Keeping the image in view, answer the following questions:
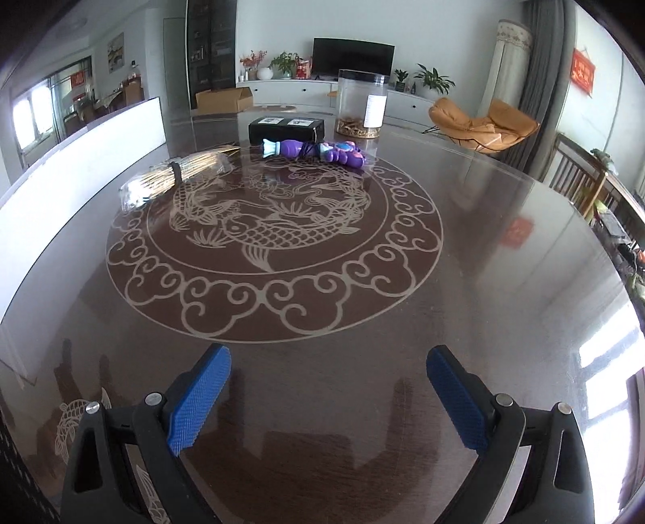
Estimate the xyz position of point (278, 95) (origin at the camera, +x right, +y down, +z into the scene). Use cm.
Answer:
(-55.4, -210.7, 228.8)

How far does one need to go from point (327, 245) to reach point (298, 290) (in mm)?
47

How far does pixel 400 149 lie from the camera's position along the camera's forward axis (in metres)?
0.356

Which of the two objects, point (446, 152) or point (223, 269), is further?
point (446, 152)

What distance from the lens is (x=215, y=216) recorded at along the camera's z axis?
0.206 meters

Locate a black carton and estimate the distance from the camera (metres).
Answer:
(287, 128), 0.300 metres

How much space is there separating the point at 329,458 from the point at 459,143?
76.84 inches

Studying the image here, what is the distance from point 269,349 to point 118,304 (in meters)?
0.126

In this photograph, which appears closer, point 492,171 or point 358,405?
point 358,405

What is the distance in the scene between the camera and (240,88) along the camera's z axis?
2.056 meters

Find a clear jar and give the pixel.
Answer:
(363, 104)

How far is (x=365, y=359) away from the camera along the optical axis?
133 millimetres

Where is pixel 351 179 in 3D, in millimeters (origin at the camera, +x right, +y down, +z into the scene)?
(28, -111, 266)

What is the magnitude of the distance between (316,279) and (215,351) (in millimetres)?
87

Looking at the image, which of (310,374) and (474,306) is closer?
(310,374)

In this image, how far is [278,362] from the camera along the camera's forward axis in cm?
12.9

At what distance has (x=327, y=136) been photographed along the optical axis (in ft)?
1.212

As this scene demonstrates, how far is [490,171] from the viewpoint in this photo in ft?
1.214

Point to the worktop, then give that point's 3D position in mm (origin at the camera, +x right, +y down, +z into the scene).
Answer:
(504,282), at (158, 5, 180)

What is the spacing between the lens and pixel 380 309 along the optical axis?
0.510 ft

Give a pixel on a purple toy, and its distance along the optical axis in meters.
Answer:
(319,150), 0.274 meters
